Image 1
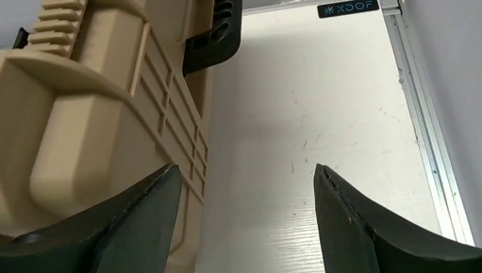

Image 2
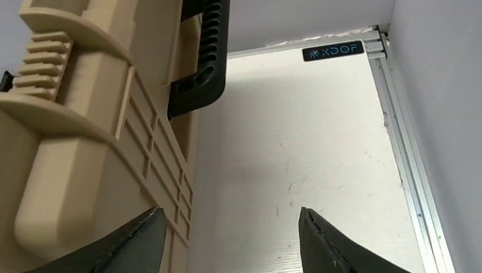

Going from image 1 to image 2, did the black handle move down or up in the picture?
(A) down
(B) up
(A)
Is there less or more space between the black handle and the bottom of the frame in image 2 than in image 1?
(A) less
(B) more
(A)
